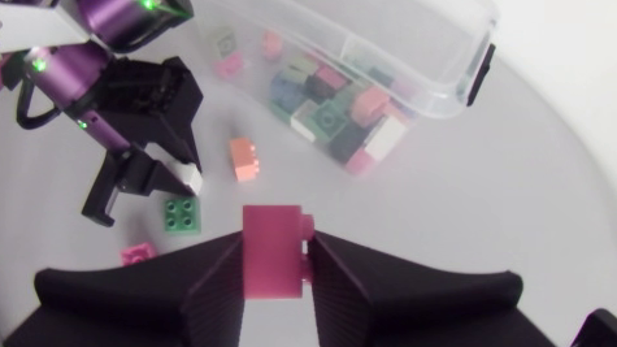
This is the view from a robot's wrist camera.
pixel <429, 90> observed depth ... 5.5 inches
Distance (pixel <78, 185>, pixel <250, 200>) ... 8.3 inches
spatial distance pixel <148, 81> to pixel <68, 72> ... 2.4 inches
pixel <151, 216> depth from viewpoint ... 10.6 inches
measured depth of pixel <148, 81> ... 6.0 inches
